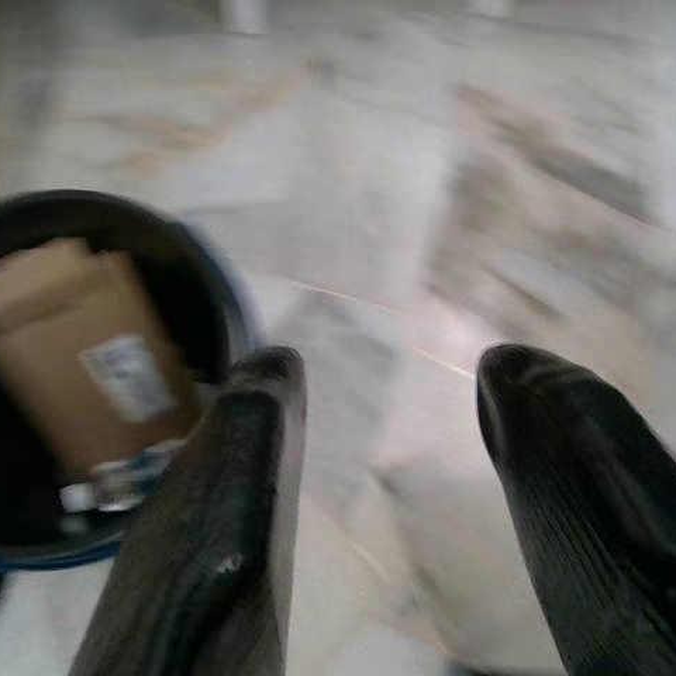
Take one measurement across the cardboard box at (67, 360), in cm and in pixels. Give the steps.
Actual size ≈ 15.5 cm
Endpoints: (9, 390), (155, 316)
Size in the image = √((155 − 9)² + (390 − 316)²) = 164 px
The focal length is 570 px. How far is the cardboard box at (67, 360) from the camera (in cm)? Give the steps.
Depth = focal length × actual size / size in the image = 570 × 15.5 / 164 = 53.9 cm
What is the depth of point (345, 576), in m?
0.662
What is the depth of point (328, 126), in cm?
84.9
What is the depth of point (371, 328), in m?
0.764
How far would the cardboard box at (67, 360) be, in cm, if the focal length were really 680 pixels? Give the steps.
Depth = focal length × actual size / size in the image = 680 × 15.5 / 164 = 64.3 cm
